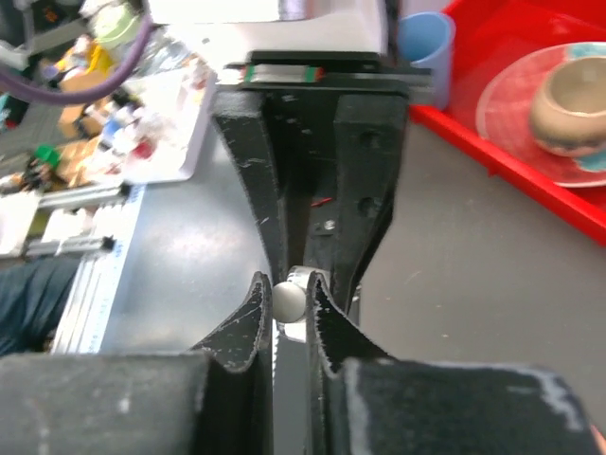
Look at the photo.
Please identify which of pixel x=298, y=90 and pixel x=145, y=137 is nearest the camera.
pixel x=298, y=90

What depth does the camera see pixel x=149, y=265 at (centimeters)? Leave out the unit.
69

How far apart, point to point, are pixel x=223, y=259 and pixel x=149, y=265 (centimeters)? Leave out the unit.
17

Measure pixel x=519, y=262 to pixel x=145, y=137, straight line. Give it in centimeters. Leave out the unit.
71

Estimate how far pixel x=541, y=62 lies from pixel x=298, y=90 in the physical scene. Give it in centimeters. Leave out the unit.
53

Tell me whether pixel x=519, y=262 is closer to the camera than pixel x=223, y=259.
Yep.

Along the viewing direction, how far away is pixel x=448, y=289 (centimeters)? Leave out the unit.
47

